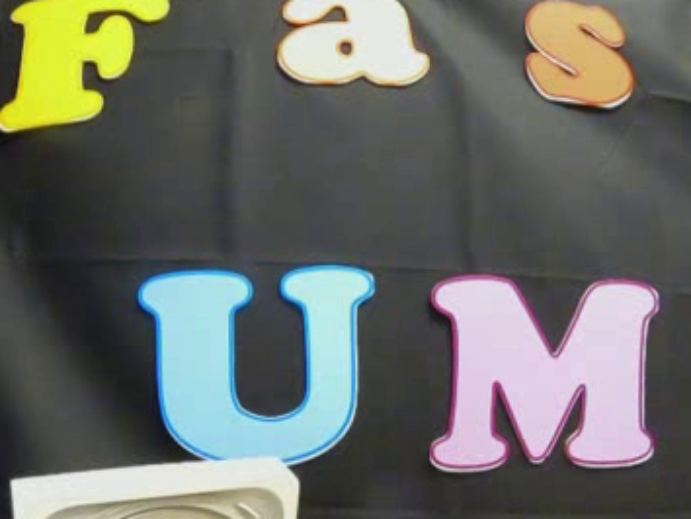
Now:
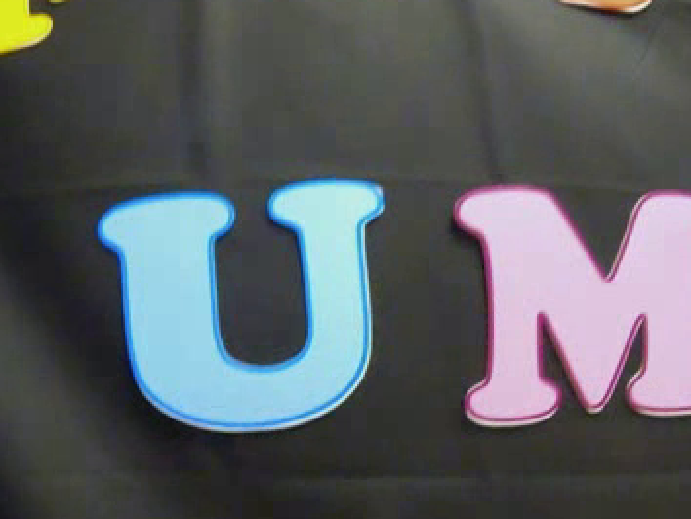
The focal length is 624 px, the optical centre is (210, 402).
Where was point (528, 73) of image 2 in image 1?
[507, 173]
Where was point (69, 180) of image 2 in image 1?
[114, 250]
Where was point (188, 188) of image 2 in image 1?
[215, 265]
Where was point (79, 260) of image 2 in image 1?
[119, 319]
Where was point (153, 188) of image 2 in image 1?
[186, 263]
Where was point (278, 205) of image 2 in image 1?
[288, 285]
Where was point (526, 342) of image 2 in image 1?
[482, 405]
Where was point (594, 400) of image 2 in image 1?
[536, 454]
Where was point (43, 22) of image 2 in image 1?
[95, 99]
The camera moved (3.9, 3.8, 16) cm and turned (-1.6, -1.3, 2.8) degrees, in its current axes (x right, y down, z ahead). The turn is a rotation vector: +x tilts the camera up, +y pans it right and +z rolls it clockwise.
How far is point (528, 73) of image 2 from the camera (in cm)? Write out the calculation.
Same point in image 1: (507, 173)
Lens distortion: too large to triangulate
Depth ≈ 58.1 cm
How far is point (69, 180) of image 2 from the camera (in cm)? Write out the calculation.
Same point in image 1: (114, 250)
Lens distortion: too large to triangulate
Depth ≈ 69.4 cm
